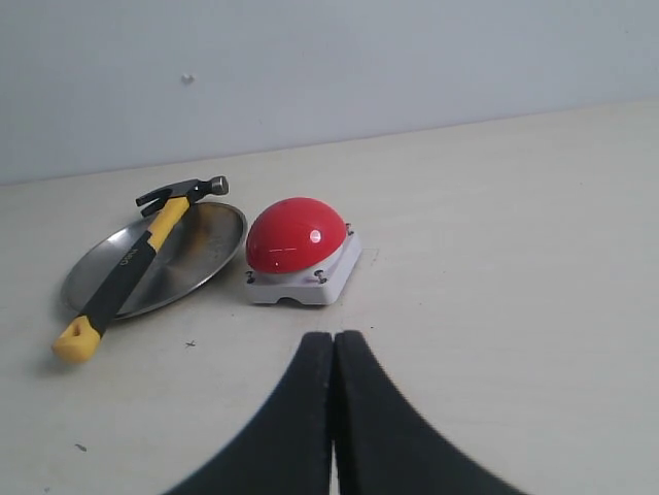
1. Distance, the hammer @ (129, 262) to the surface at (154, 133)? Tell me briefly.
Approximately 40.1 cm.
2. Estimate depth: the surface at (124, 21). Tell me briefly.
I'd say 73.1 cm.
3. camera to the surface at (355, 242) distance pls
Tell me briefly.
46.8 cm.
